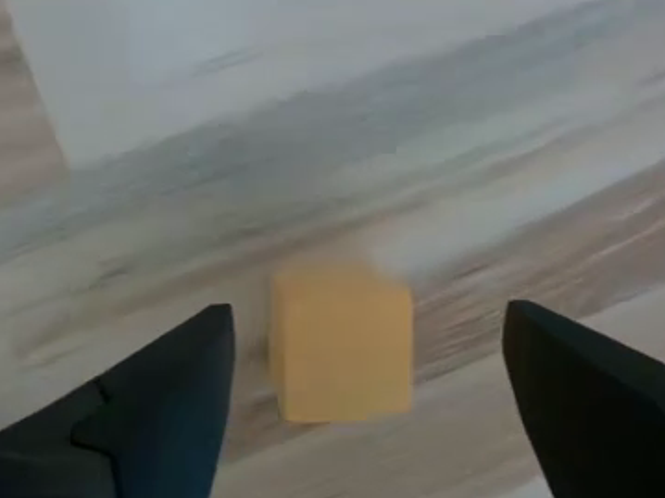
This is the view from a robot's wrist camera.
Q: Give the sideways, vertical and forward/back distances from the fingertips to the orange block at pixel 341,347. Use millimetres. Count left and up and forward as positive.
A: [+4, -18, +24]
